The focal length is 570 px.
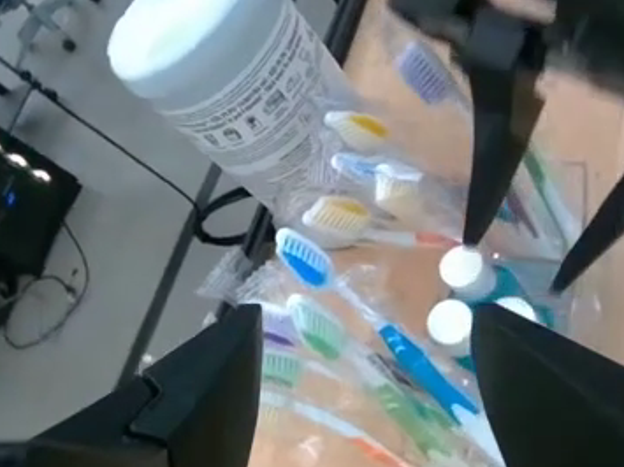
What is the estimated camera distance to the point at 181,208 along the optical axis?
2.08m

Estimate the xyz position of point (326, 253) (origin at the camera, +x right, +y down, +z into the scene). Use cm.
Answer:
(0.6, 0.9, 26.3)

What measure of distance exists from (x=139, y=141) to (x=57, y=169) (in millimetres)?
380

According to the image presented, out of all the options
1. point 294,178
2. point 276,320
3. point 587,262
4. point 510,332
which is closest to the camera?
point 510,332

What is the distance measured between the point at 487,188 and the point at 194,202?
1.89 meters

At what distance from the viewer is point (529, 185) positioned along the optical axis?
29.7cm

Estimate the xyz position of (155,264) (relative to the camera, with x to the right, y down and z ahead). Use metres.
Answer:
(-0.551, 0.108, 2.006)

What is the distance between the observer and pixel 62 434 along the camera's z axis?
61 millimetres

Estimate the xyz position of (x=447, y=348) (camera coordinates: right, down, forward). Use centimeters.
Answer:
(6.4, 5.5, 27.2)

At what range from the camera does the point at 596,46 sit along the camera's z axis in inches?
8.13

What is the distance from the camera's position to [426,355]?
25.8 cm

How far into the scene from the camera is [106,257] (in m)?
2.19

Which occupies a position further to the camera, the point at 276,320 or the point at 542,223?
the point at 542,223

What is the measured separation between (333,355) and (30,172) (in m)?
2.48

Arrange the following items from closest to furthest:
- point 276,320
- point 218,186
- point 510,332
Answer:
point 510,332 → point 276,320 → point 218,186

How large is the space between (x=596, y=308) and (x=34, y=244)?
96.92 inches

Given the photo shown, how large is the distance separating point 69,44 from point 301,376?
3.74 meters

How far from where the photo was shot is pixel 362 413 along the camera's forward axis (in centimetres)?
25.4

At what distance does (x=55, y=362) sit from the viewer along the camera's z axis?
205.5cm

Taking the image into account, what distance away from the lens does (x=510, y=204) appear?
0.973ft

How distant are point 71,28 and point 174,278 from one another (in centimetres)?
243.0

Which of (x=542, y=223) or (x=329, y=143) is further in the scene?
(x=542, y=223)

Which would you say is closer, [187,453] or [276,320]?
[187,453]
